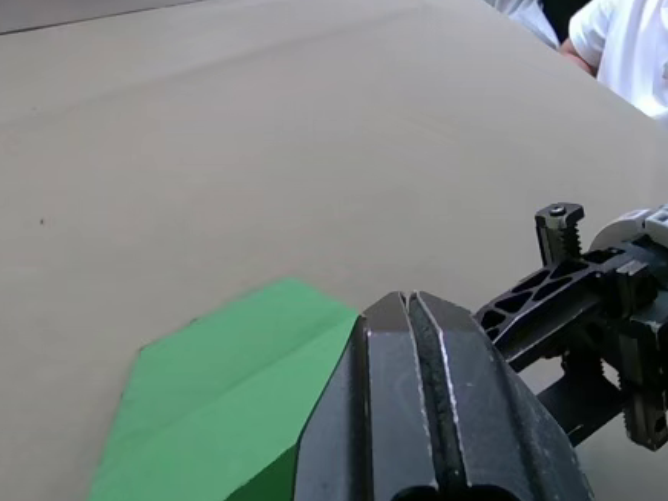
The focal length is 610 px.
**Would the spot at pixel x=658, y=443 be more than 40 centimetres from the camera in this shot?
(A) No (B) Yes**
(A) No

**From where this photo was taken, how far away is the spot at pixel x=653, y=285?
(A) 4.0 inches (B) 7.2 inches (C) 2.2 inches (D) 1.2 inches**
(B) 7.2 inches

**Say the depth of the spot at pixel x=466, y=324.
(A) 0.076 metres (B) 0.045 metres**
(A) 0.076 metres

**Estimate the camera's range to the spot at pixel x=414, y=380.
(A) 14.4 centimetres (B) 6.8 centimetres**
(B) 6.8 centimetres

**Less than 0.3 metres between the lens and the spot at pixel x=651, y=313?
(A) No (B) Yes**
(B) Yes

